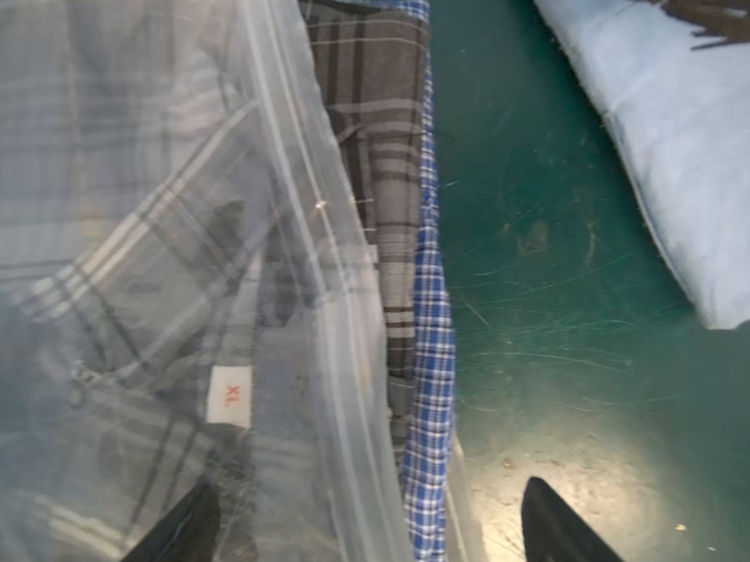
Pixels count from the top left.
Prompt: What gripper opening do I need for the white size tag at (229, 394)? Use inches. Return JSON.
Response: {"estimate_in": 0.6}

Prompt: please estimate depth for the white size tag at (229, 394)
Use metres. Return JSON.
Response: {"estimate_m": 0.135}

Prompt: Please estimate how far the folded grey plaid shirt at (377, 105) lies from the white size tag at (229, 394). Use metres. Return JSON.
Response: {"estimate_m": 0.114}

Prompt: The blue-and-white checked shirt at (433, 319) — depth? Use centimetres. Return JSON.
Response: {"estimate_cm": 14.9}

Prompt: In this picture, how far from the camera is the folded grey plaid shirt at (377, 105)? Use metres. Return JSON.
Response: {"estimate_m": 0.142}

